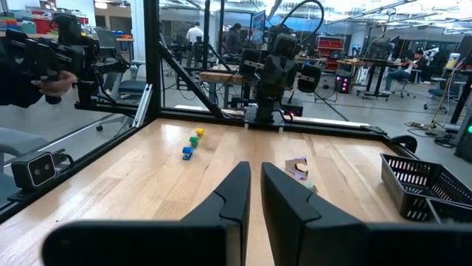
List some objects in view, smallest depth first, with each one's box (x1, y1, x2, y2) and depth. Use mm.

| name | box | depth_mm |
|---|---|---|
| black plastic basket | [426, 199, 472, 224] | 342 |
| black camera | [11, 151, 57, 191] | 359 |
| wooden workbench | [0, 119, 403, 266] | 475 |
| black plastic basket | [381, 154, 472, 222] | 483 |
| blue toy block | [182, 146, 194, 160] | 521 |
| green toy block | [190, 137, 199, 148] | 580 |
| wooden workbench | [200, 64, 243, 84] | 1945 |
| black computer tower | [454, 115, 472, 163] | 2882 |
| office chair | [423, 75, 467, 114] | 3808 |
| wooden workbench | [336, 59, 363, 66] | 4283 |

